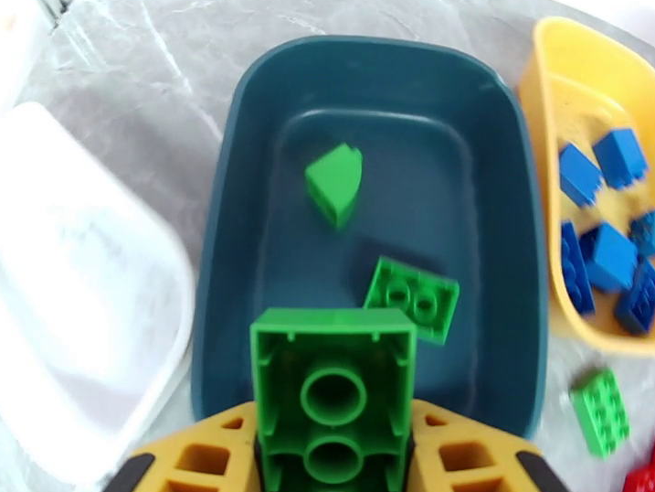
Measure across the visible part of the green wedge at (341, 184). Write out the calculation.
Real span ≈ 3.3 cm
Endpoints: (322, 154), (353, 202)
Apparent span = √((353 − 322)² + (202 − 154)²) = 57 px
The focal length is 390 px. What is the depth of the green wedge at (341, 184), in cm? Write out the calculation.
Depth = focal length × real span ÷ apparent span = 390 × 3.3 ÷ 57 = 22.6 cm
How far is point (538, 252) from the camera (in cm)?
16.9
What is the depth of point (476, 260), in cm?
23.0
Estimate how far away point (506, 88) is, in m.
0.197
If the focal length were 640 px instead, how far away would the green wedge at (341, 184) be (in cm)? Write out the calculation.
Depth = focal length × real span ÷ apparent span = 640 × 3.3 ÷ 57 = 37.1 cm
